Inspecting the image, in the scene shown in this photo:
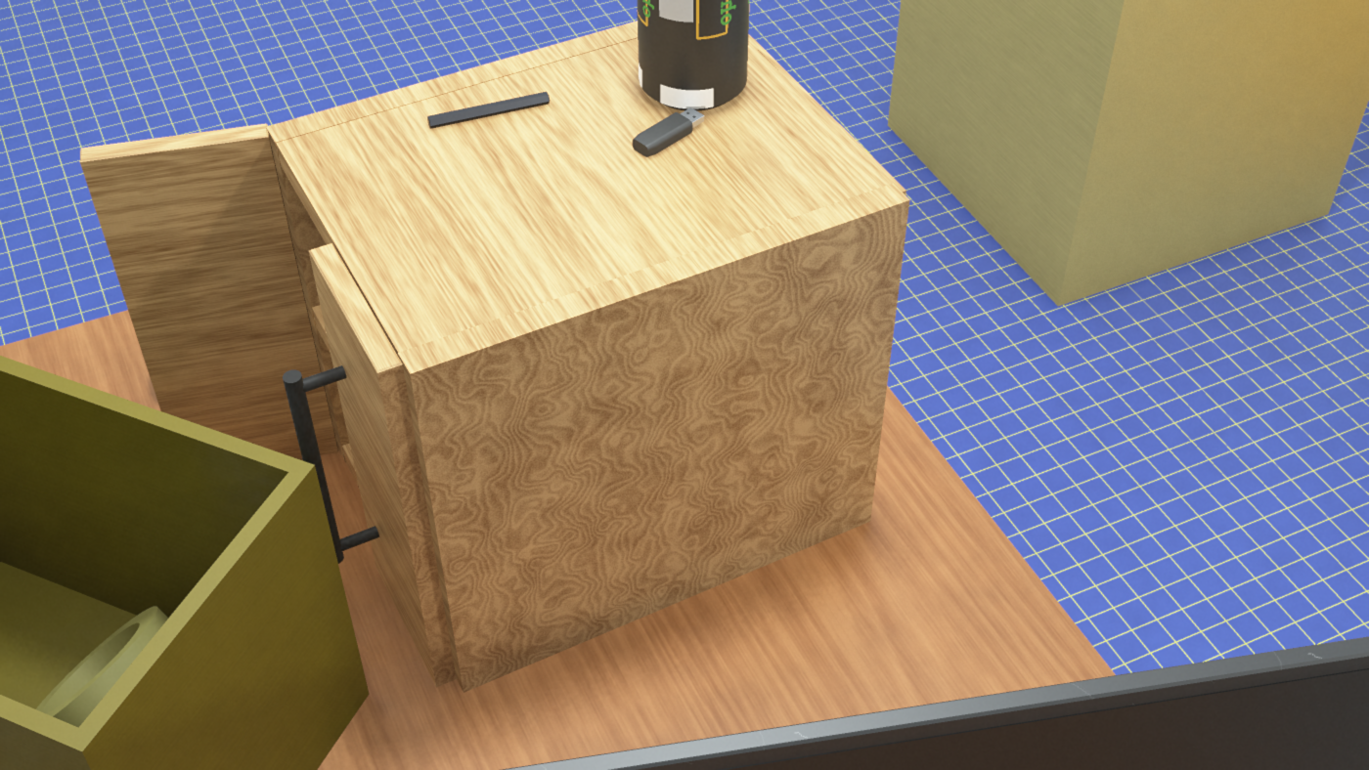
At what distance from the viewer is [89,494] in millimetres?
1010

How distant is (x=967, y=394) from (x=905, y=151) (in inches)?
24.04

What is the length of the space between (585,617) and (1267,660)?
1.847 feet

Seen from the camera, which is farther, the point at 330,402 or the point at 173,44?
the point at 173,44

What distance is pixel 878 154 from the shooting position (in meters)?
2.900

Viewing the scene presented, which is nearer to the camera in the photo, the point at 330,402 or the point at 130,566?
the point at 130,566

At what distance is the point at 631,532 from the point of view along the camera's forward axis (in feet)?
3.383

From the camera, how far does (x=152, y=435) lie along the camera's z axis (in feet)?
3.054

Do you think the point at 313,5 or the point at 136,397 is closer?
the point at 136,397

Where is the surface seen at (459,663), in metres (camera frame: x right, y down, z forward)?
(-0.143, 0.176, 1.033)

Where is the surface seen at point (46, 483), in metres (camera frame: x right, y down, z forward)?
(-0.401, 0.062, 1.023)

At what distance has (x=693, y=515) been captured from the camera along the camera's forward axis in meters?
1.052

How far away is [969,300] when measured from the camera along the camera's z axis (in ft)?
8.611

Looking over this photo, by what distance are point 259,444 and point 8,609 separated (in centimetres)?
20.0

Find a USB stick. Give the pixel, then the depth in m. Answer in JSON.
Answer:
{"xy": [666, 132], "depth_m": 0.986}

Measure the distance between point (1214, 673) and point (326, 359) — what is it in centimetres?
71.3

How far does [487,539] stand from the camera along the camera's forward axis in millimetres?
968

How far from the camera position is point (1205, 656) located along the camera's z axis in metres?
2.131
